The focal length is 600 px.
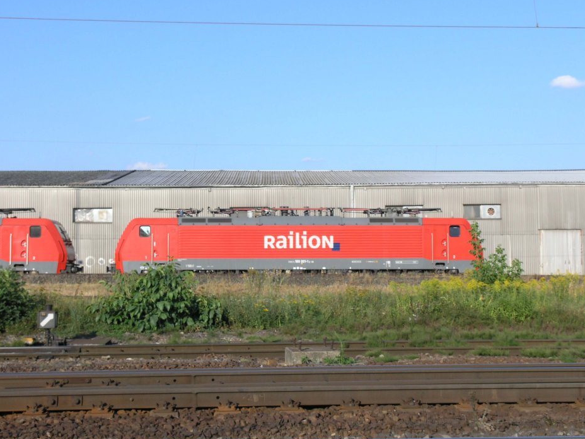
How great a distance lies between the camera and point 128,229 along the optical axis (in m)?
28.1

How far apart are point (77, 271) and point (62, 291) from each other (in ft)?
30.0

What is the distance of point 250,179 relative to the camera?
4038 cm

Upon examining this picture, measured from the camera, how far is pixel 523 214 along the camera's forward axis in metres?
36.8

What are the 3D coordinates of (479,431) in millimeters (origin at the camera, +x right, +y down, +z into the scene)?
(2136, 2417, 6867)

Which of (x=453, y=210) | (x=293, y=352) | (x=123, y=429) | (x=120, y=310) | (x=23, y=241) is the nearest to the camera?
(x=123, y=429)

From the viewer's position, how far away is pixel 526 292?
1602 cm

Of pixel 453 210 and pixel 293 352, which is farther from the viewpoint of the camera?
pixel 453 210

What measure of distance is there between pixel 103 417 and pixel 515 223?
33.6 metres

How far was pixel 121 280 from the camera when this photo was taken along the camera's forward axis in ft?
49.3

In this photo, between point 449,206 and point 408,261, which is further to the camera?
point 449,206

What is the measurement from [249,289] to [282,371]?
9.82 meters

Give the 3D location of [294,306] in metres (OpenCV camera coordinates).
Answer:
(0.06, 2.33, 16.02)

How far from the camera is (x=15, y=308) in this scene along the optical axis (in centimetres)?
1493

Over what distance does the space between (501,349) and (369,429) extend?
20.4 ft

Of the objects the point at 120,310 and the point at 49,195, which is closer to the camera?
the point at 120,310

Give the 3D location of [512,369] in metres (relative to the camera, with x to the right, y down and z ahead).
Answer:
(3.40, 2.33, 9.32)

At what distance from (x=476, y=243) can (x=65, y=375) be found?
41.7ft

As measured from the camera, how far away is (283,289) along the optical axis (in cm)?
2117

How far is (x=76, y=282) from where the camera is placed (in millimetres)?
25764

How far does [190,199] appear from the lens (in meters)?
36.8

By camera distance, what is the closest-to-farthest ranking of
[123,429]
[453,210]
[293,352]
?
1. [123,429]
2. [293,352]
3. [453,210]

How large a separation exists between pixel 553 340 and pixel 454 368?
15.6 feet
